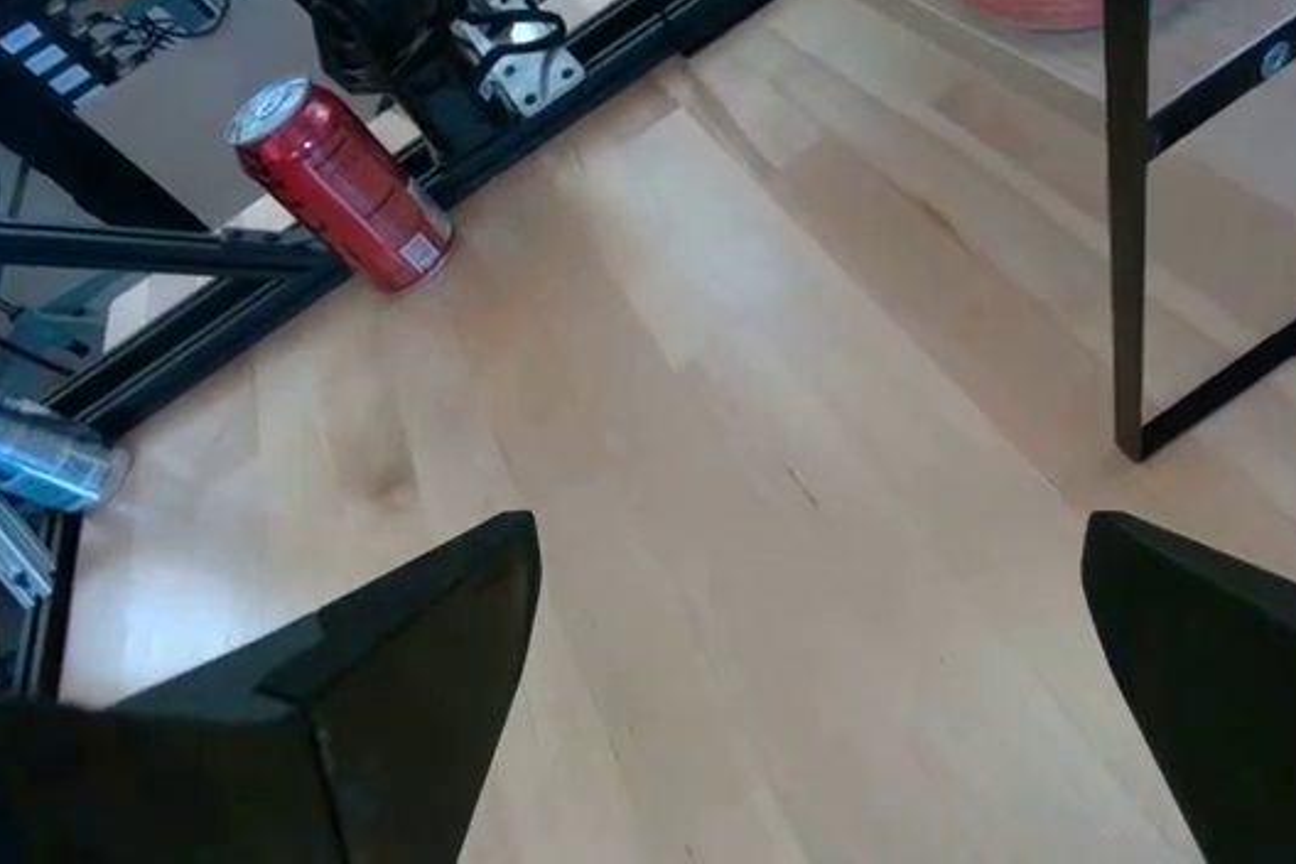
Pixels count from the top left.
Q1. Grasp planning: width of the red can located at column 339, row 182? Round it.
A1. 6 centimeters

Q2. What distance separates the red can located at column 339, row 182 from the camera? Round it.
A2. 44 centimeters

